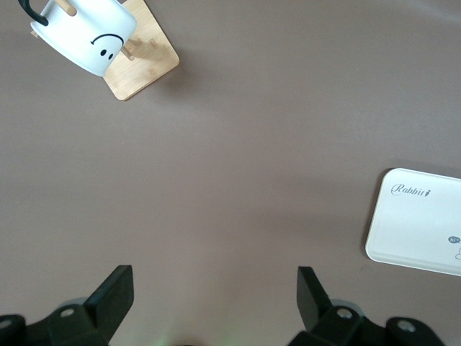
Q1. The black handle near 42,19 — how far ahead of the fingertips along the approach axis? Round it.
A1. 0.17 m.

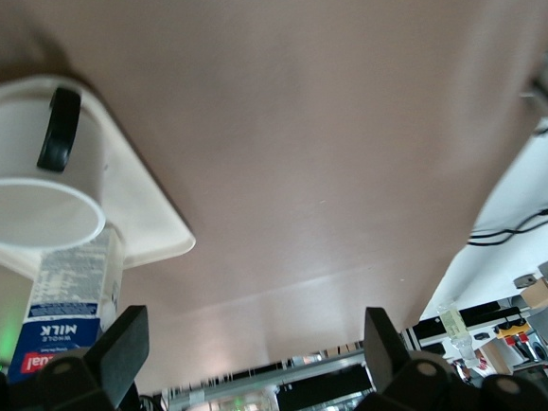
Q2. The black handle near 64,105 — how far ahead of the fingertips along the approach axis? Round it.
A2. 0.10 m.

